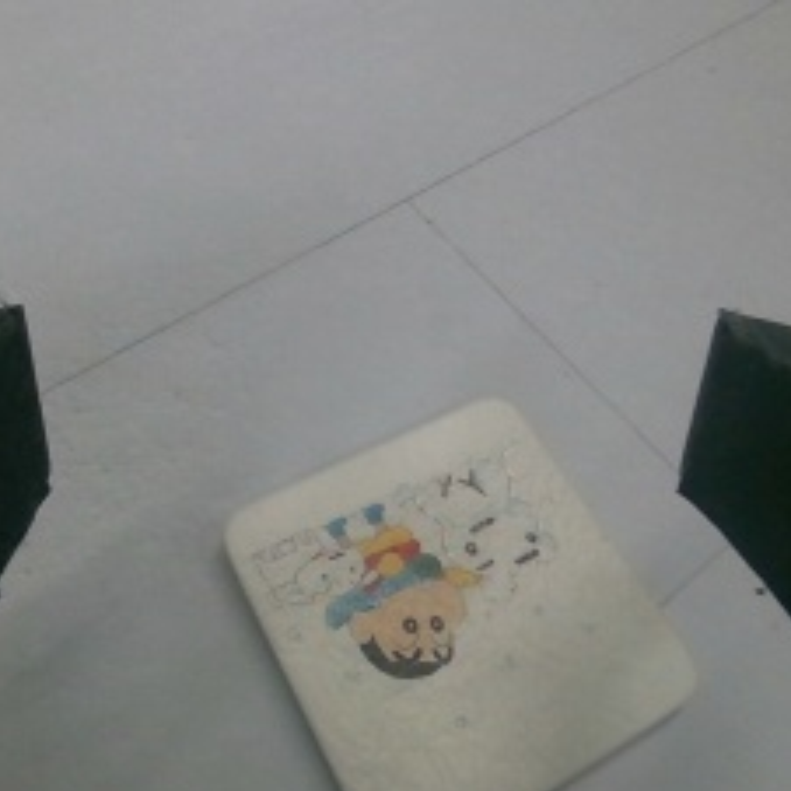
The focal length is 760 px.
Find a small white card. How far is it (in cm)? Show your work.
Pixel: (460, 631)
Edge pixels: (376, 444), (548, 789)
Apparent size = sqrt((548 - 376)^2 + (789 - 444)^2) = 385 px
True size ≈ 5.9 cm
Distance = focal length * true size / apparent size = 760 * 5.9 / 385 = 11.6 cm
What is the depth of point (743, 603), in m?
0.129
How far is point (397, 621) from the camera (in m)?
0.119
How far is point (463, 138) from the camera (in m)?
0.177
